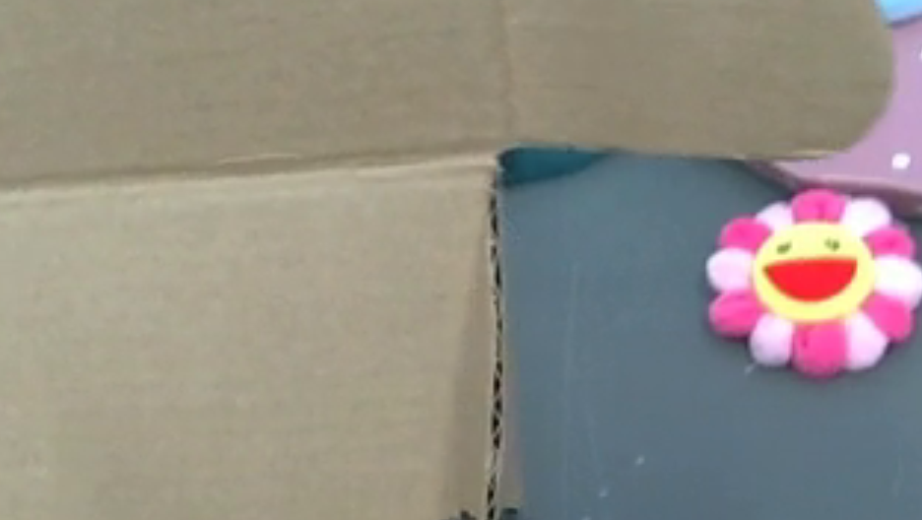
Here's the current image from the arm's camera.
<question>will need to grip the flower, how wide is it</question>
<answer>7 centimetres</answer>
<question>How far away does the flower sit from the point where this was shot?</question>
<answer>The depth is 38 centimetres.</answer>
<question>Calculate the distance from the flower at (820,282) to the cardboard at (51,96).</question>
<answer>My estimate is 27 centimetres.</answer>
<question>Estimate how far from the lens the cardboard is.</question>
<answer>That's 16 centimetres.</answer>
